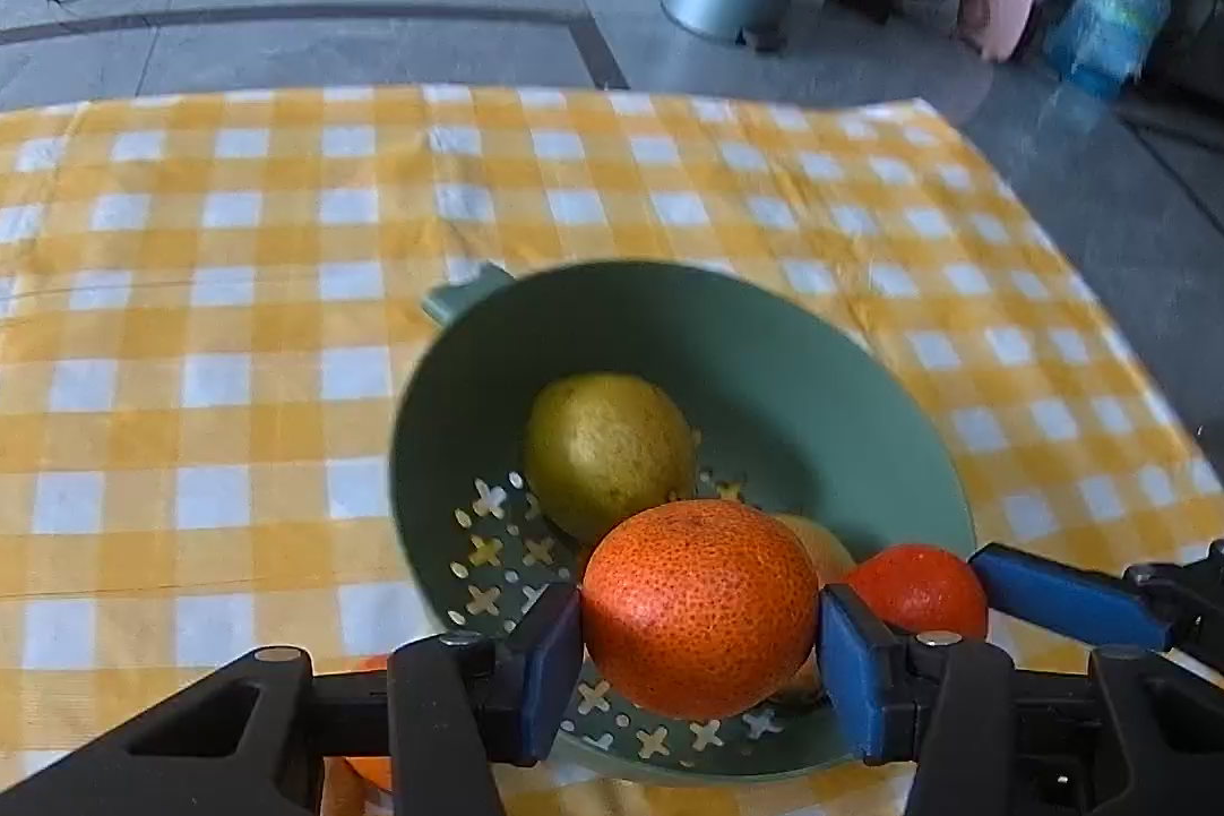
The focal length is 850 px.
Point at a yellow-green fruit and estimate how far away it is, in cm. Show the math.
Pixel: (609, 454)
Endpoints: (527, 487), (681, 409)
Span in pixels = √((681 - 527)² + (487 - 409)²) = 173 px
Real span ≈ 6.2 cm
Distance = focal length × real span / span in pixels = 850 × 6.2 / 173 = 30.5 cm
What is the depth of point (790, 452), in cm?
35.4
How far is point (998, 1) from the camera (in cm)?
193.1
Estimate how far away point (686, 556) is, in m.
0.142
